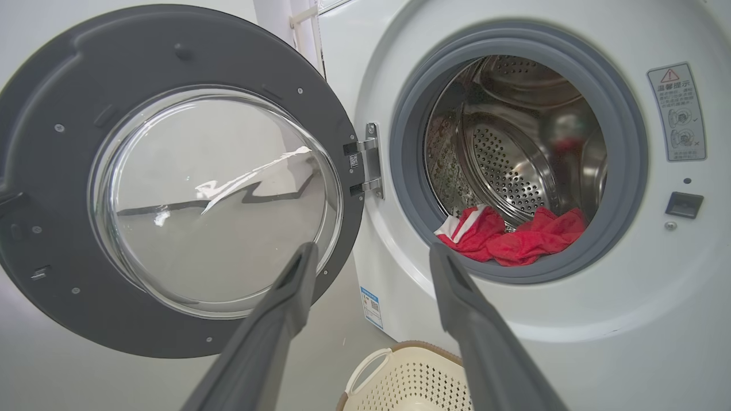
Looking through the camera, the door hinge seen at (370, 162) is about 53 centimeters away.
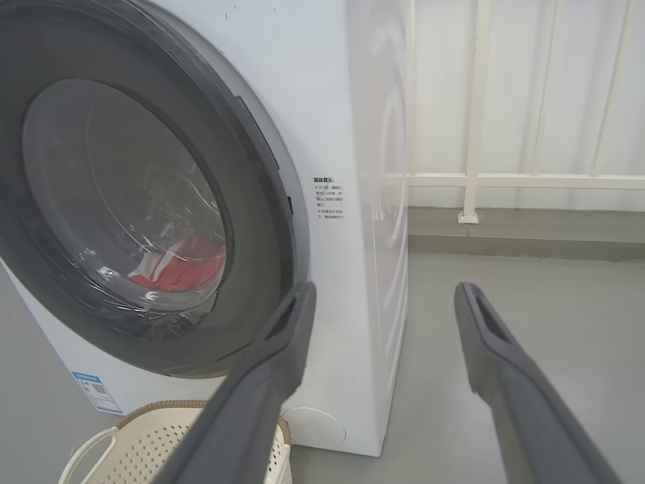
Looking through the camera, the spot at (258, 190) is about 35 centimeters away.
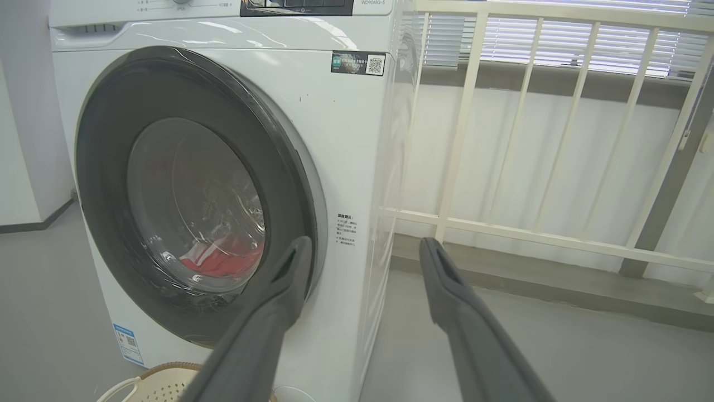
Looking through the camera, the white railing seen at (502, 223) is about 133 centimeters away.
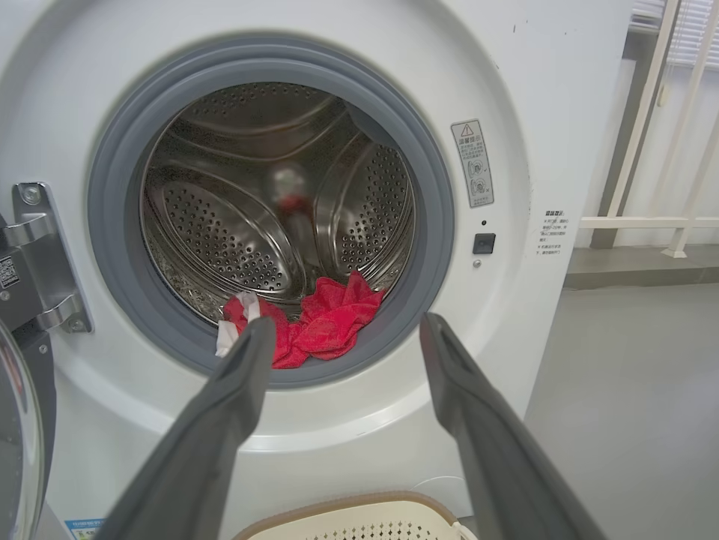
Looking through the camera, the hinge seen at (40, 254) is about 30 centimeters away.
